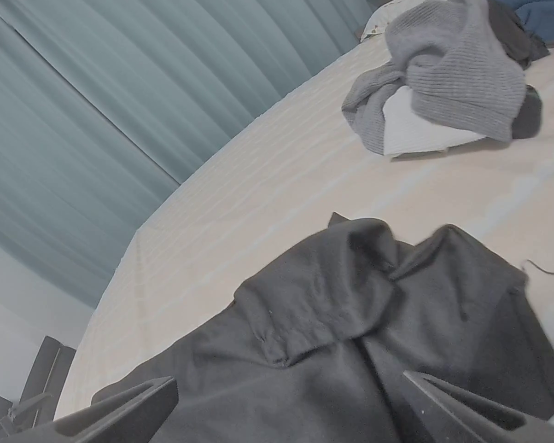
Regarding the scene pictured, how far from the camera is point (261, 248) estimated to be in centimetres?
26.9

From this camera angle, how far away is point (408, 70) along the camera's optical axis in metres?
0.187

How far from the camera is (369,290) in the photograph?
0.413ft

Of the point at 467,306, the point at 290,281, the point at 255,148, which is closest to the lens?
the point at 467,306

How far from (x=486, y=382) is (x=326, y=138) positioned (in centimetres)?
36.2

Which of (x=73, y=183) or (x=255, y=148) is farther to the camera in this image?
(x=73, y=183)

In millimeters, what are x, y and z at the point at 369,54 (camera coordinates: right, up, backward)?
(279, 529, -646)

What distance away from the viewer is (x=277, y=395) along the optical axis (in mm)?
132

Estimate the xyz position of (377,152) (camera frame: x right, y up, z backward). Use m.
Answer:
(0.110, 0.078, -0.250)

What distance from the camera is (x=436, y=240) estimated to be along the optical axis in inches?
5.03

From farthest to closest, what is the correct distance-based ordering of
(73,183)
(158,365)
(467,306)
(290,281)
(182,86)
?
(73,183) → (182,86) → (158,365) → (290,281) → (467,306)

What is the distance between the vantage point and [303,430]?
104 mm

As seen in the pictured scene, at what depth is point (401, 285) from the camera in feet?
0.421

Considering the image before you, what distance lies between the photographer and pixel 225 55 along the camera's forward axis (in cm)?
111.7

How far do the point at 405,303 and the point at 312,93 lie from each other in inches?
28.44

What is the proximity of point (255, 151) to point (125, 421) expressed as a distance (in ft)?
1.982

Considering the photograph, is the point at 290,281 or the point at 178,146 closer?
the point at 290,281

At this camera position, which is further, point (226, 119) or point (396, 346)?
point (226, 119)

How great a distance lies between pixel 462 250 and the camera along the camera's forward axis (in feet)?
0.379

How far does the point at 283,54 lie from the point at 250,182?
1.069 m

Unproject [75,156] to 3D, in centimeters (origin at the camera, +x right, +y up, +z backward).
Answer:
(-124.0, 44.7, -121.5)

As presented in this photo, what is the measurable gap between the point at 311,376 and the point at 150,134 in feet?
4.853

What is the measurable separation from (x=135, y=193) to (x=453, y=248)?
165.2 cm
